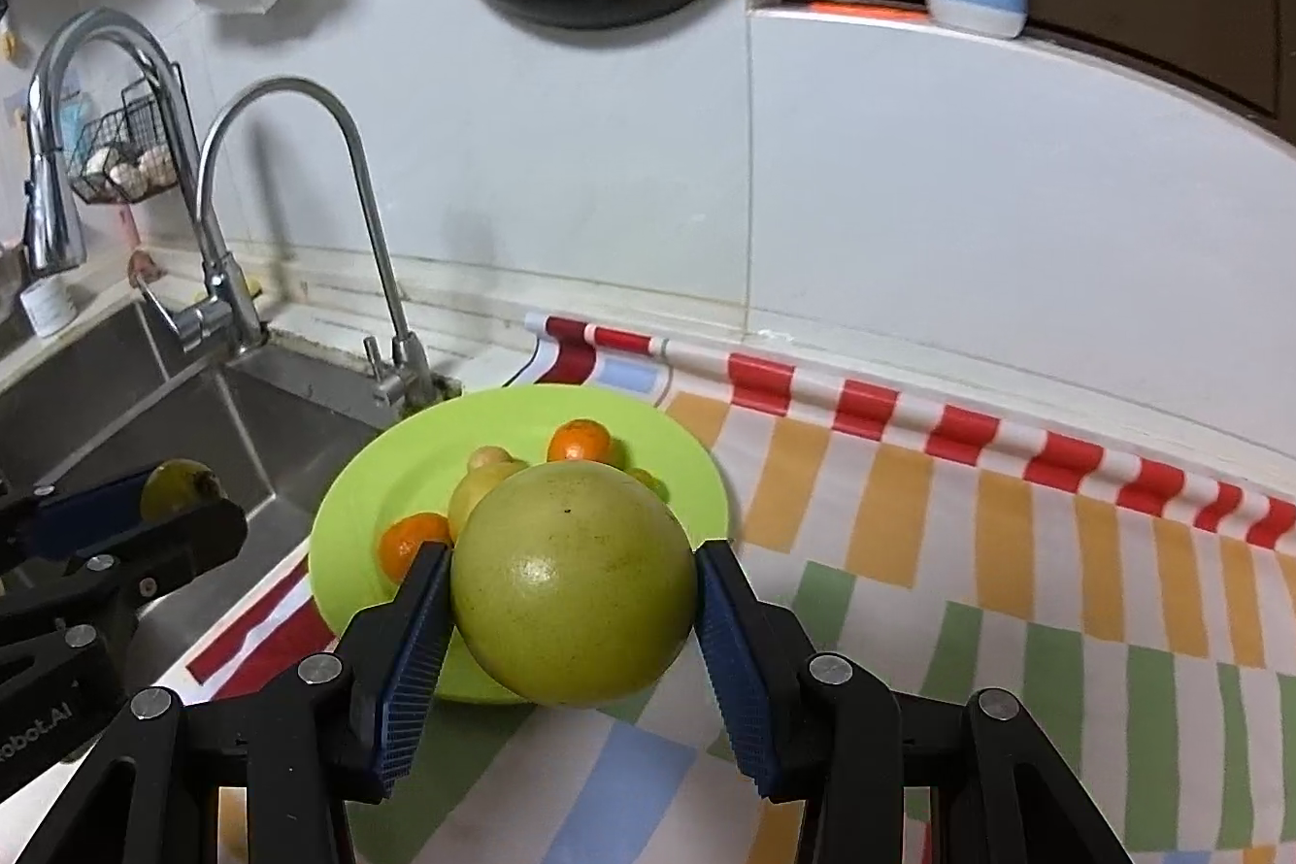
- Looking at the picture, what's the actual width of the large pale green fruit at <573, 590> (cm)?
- Looks like 4.6 centimeters.
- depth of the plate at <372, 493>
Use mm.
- The camera is 328 millimeters from the plate at <372, 493>.
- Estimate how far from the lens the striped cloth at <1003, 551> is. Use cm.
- Its depth is about 25.7 centimeters.
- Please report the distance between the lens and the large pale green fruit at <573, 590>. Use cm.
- 9.5 centimeters, roughly.
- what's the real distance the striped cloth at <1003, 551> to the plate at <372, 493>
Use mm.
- Roughly 359 millimeters in a straight line.
